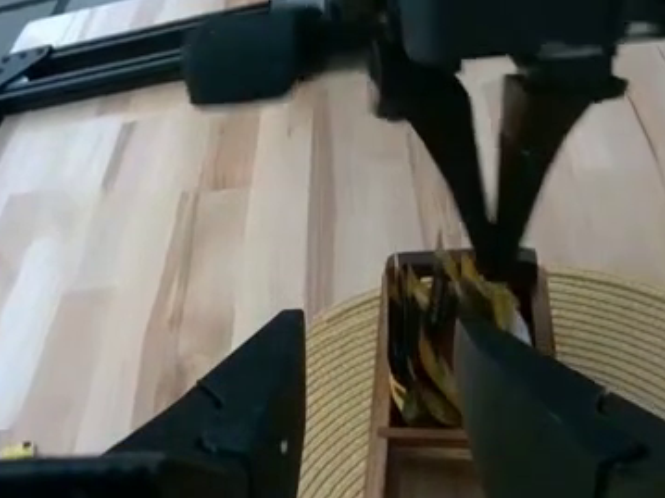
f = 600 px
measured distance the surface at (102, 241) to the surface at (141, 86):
18.3 centimeters
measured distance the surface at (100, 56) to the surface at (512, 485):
60.3 centimeters
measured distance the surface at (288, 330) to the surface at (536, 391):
3.9 centimeters
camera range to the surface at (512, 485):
8.3 centimeters
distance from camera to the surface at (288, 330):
9.7 centimeters
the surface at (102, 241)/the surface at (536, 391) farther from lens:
The surface at (102, 241)
